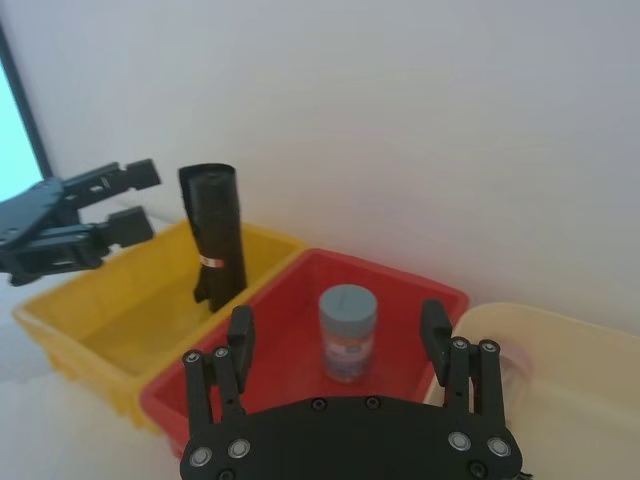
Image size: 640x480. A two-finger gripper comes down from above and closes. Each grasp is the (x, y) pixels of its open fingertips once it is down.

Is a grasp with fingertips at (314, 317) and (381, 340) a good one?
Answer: Yes

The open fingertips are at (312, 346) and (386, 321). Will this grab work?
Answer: Yes

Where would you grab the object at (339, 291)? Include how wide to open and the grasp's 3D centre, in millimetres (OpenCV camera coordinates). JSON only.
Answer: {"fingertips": [[308, 326], [387, 329]], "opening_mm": 70, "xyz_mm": [23, 79, 351]}

